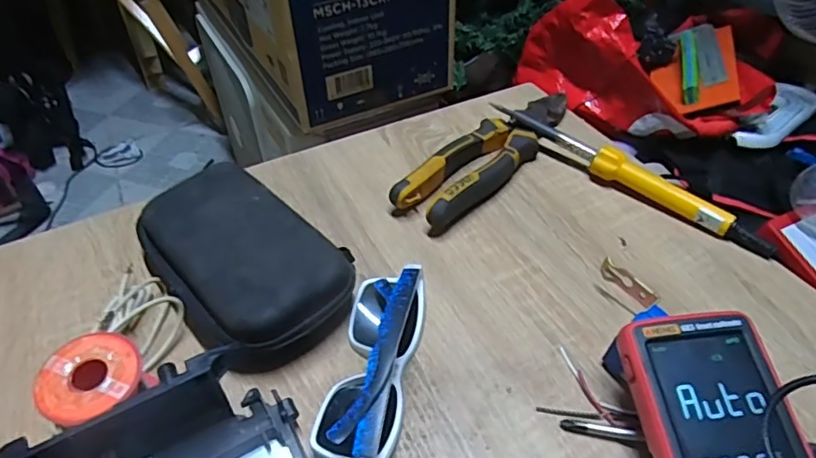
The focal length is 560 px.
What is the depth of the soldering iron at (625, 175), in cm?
48.3
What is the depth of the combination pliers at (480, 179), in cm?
51.3
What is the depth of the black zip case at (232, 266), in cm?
40.8
